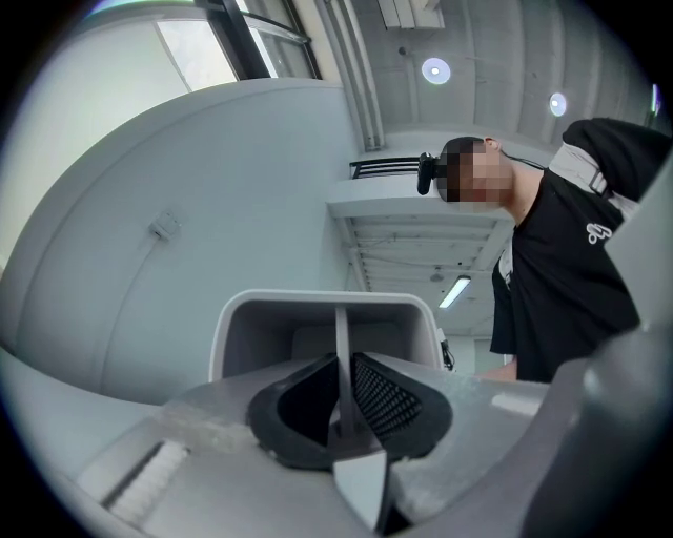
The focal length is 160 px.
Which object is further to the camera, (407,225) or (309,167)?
(407,225)

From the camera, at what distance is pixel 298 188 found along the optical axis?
1050 millimetres

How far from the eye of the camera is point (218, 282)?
1.868ft

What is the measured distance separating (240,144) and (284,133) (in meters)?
0.415

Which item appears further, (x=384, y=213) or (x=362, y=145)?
(x=362, y=145)

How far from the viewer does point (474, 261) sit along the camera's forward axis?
6.465ft

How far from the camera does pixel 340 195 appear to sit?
151.9 centimetres

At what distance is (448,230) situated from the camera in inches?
67.43

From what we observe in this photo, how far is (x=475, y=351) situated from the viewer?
3.777m

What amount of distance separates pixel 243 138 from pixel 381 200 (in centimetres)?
116.8

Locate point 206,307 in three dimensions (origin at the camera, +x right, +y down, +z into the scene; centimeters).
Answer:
(-54.1, 13.4, 51.9)

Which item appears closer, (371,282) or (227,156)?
(227,156)

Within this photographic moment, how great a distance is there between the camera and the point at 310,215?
4.108 feet

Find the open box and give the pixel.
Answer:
(325, 326)

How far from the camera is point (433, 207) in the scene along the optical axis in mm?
1288

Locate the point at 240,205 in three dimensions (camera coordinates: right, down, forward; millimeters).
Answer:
(-474, -321, 638)

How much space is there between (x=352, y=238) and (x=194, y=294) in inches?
71.28

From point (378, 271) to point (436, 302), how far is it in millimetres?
1644
